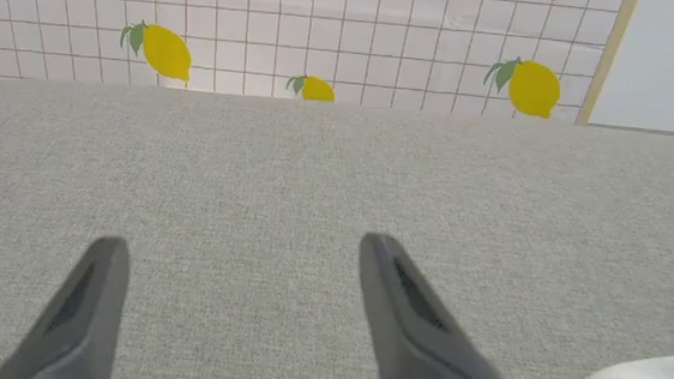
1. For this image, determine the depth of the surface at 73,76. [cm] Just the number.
96.2
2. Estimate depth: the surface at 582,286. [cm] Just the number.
29.7
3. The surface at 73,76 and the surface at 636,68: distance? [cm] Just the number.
100.0
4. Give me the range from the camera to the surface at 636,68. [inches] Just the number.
45.7
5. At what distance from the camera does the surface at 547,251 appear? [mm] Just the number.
319
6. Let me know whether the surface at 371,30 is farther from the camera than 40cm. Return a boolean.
True
